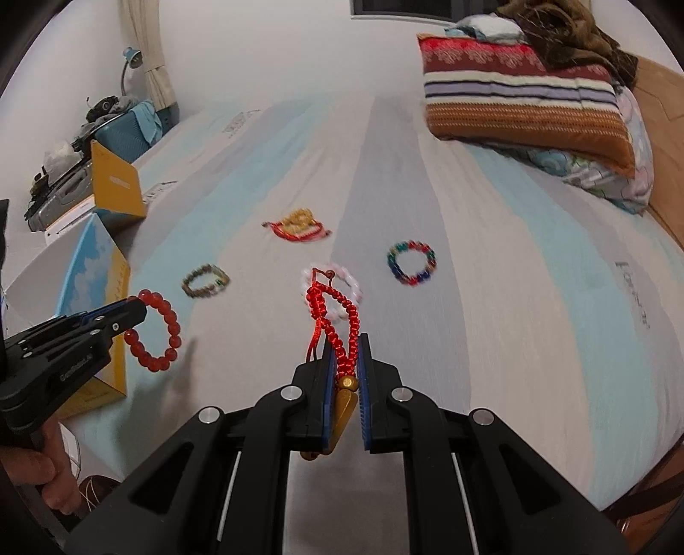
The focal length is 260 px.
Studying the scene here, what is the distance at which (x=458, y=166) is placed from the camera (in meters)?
0.524

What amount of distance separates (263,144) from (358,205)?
46.4 centimetres

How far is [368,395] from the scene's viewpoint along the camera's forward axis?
0.077m

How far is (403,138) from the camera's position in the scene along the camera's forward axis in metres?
0.645

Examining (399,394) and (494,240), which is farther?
(494,240)

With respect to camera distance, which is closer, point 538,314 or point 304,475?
point 304,475

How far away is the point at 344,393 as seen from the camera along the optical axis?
0.097 metres

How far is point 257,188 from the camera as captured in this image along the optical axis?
464 millimetres

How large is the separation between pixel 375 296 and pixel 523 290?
182 mm

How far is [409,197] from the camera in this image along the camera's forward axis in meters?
0.414

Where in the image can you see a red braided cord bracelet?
(340, 320)

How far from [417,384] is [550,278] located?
9.37 inches

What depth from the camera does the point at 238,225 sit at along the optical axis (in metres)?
0.375

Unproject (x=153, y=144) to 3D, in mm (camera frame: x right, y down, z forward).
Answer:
(-971, -663, 904)

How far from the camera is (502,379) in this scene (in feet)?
0.659

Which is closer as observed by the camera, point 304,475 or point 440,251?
point 304,475

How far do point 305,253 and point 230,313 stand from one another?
117 mm

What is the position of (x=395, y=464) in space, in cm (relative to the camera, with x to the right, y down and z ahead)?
(3.6, 14.4, 16.4)
